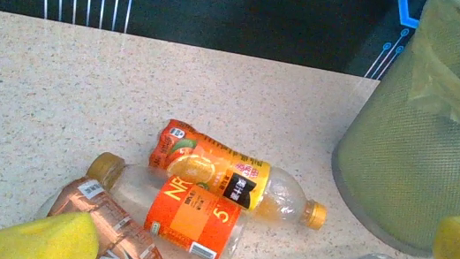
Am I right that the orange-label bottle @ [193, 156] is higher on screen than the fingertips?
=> Yes.
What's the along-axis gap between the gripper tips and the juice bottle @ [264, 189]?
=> 21.6 centimeters more.
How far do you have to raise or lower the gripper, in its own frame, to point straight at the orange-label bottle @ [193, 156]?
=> Shift 13.7 centimeters down.
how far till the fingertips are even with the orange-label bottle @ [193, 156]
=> 22.5 centimeters more.
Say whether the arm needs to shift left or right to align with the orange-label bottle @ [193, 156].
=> Easy: left.
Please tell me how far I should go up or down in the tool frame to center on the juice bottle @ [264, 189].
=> It's 17.1 centimeters down.
